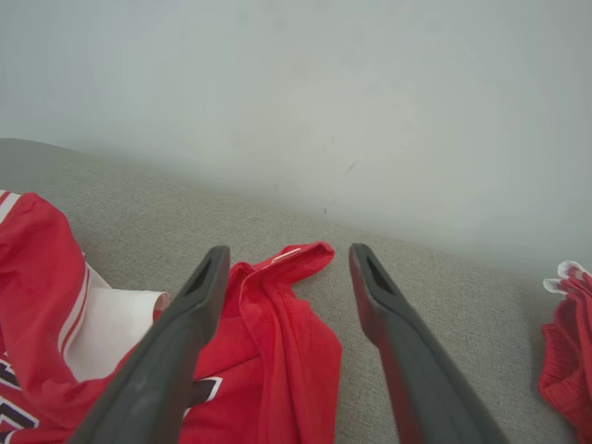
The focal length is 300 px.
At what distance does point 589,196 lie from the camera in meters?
0.348

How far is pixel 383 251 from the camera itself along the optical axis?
0.911 ft

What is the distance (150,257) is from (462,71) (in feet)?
1.138

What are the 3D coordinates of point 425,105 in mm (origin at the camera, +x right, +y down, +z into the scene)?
(147, -132, 339)

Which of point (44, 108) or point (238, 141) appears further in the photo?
point (44, 108)

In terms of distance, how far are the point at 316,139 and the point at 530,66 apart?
23.9 centimetres

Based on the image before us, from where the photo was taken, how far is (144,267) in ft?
0.712

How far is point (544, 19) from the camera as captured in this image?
0.864 feet

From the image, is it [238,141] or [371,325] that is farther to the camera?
[238,141]

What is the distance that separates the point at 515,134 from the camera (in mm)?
332

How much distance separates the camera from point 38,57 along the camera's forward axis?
43.1 centimetres

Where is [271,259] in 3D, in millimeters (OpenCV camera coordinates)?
(-19, 28, 227)

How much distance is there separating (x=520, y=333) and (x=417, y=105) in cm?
24.9

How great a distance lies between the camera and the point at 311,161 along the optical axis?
0.424 metres

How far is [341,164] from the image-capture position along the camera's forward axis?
0.415m

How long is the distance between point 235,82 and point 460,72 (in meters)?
0.260

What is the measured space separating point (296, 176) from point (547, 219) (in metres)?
0.340

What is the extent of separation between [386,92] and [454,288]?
225mm

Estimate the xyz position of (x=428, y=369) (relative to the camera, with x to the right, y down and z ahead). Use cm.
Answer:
(2.8, 3.2, 6.4)

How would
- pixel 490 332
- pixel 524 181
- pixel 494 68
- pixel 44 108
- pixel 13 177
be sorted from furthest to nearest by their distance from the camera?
pixel 44 108, pixel 524 181, pixel 494 68, pixel 13 177, pixel 490 332

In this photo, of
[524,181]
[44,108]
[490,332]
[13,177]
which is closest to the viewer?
[490,332]

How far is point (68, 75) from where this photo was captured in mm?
437
